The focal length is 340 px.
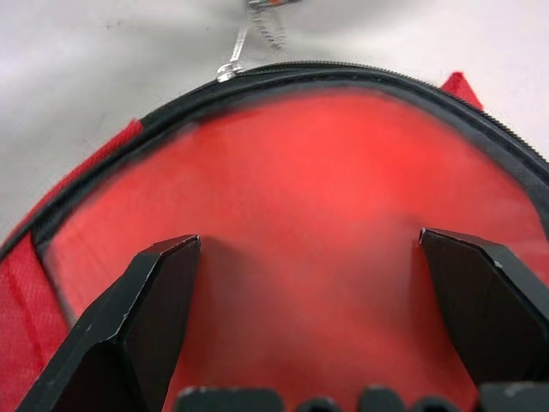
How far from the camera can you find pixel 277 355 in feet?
0.29

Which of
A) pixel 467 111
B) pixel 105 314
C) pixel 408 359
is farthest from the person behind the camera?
pixel 467 111

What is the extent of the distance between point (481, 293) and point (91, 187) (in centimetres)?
11.0

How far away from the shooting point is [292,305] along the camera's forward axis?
9.5 cm

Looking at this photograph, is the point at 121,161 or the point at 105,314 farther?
the point at 121,161

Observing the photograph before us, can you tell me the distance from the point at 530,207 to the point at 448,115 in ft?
0.13

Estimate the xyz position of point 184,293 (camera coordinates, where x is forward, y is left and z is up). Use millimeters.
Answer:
(85, 21, -22)

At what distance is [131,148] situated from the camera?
11.0 cm

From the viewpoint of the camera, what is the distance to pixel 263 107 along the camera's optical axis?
11.7cm

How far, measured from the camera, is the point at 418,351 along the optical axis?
8.8cm

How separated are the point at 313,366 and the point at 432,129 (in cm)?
8.8

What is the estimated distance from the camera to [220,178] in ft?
0.36

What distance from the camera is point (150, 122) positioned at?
114 mm

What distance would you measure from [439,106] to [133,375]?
0.12 meters

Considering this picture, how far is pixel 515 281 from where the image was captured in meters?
0.07

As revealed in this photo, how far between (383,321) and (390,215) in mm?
32

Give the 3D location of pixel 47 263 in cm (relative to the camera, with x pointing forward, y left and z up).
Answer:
(9.9, 6.6, -1.7)

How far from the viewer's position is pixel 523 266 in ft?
0.22

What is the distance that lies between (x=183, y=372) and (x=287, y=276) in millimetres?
38

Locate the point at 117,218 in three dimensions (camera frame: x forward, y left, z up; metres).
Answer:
(0.104, 0.047, -0.004)

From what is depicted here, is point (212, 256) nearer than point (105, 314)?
No

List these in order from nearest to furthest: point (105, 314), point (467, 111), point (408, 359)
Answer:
point (105, 314) → point (408, 359) → point (467, 111)
